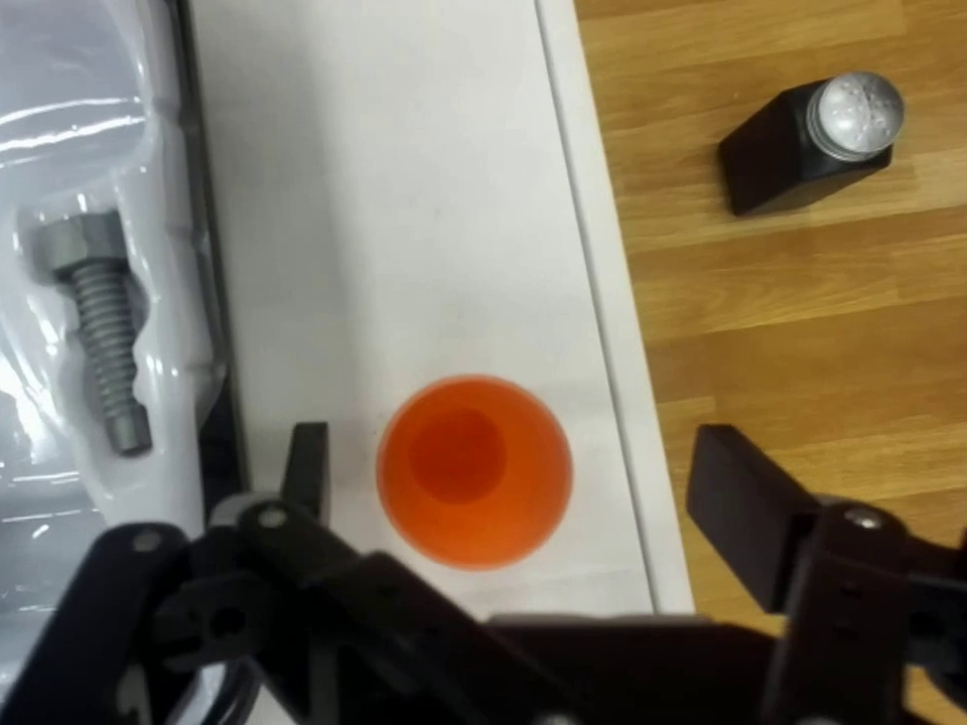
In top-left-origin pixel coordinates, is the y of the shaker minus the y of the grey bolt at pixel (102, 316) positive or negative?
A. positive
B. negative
B. negative
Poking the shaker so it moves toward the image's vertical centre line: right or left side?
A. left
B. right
B. right
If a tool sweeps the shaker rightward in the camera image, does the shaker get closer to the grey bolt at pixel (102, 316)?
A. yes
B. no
B. no
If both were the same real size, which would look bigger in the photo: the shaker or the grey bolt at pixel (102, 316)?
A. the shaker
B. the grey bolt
B. the grey bolt
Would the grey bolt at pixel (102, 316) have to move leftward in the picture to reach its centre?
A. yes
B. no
B. no
